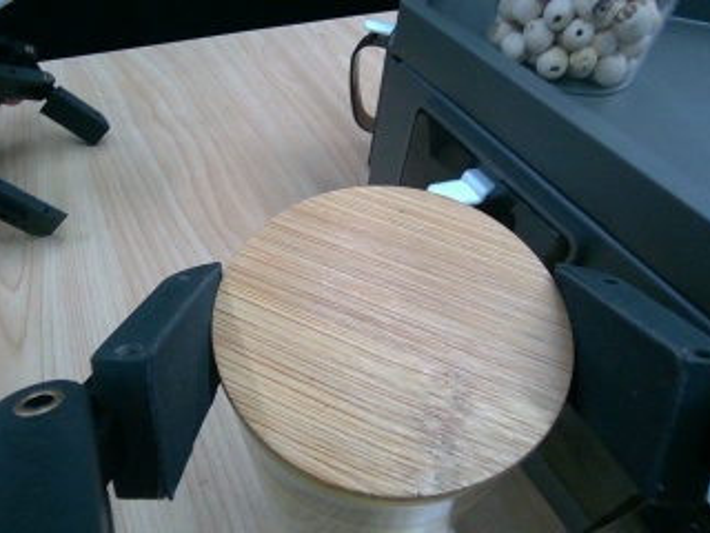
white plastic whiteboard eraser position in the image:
White plastic whiteboard eraser not found
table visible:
True
